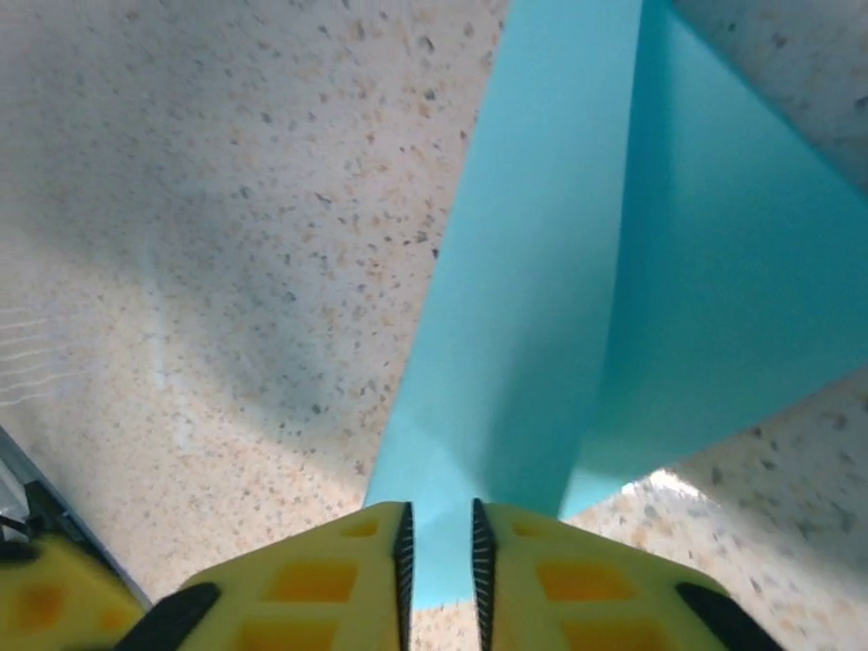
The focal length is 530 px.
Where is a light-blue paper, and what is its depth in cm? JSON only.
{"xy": [648, 281], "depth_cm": 9.5}
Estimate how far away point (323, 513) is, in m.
0.182
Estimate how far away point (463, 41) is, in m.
0.111
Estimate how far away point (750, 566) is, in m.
0.095
